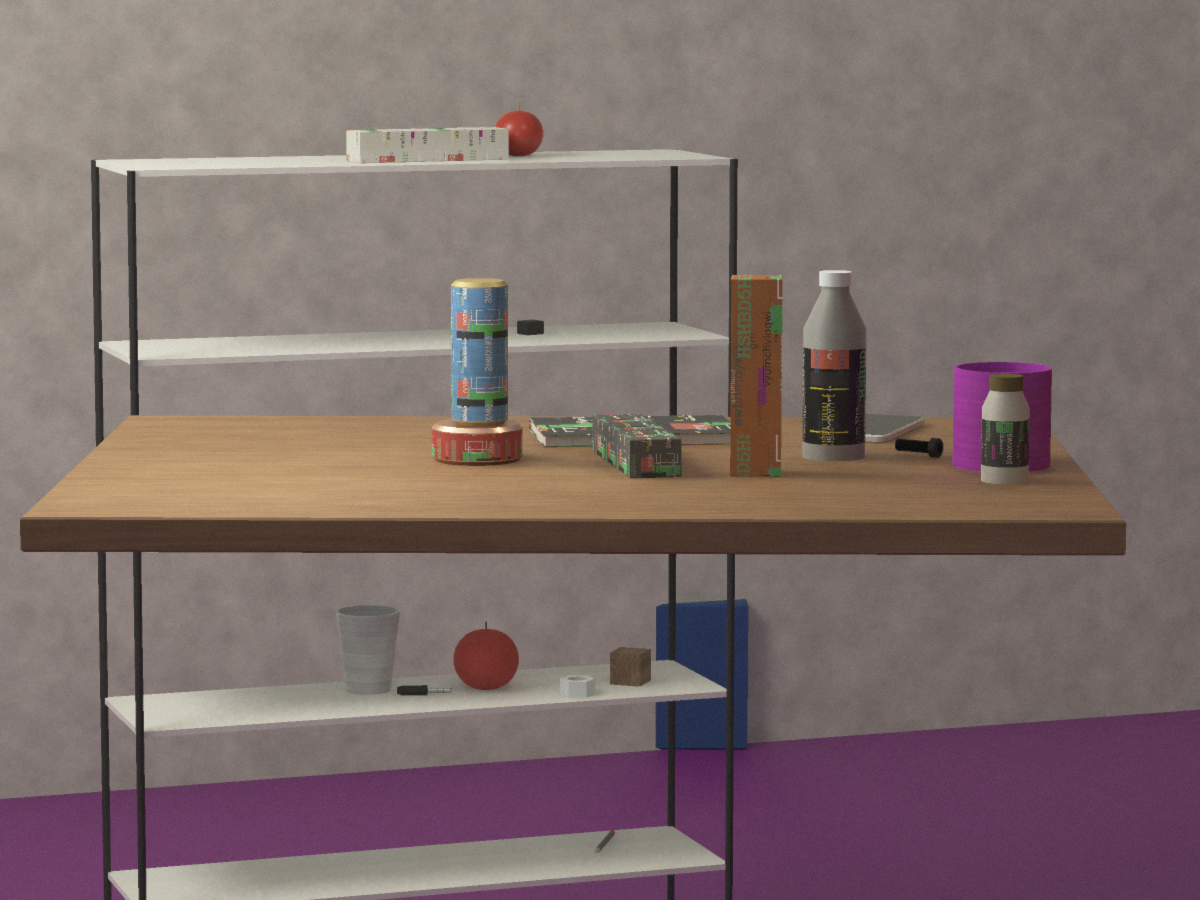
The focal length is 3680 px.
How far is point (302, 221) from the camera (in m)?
6.038
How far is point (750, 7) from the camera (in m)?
6.245
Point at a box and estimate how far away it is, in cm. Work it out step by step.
Position in the image: (756, 375)
Edge pixels: (755, 476), (757, 275)
Apparent size = sqrt((757 - 755)^2 + (476 - 275)^2) = 201 px
Real size ≈ 18.3 cm
Depth = focal length * real size / apparent size = 3680 * 18.3 / 201 = 335.0 cm
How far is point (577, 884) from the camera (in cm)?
546.6
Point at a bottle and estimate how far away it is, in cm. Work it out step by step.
Position in the image: (1005, 431)
Edge pixels: (1004, 483), (1006, 374)
Apparent size = sqrt((1006 - 1004)^2 + (483 - 374)^2) = 109 px
Real size ≈ 9.8 cm
Depth = focal length * real size / apparent size = 3680 * 9.8 / 109 = 330.9 cm
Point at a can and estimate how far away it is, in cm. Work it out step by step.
Position in the image: (477, 443)
Edge pixels: (432, 442), (522, 442)
Apparent size = 522 - 432 = 90 px
Real size ≈ 8.4 cm
Depth = focal length * real size / apparent size = 3680 * 8.4 / 90 = 343.5 cm
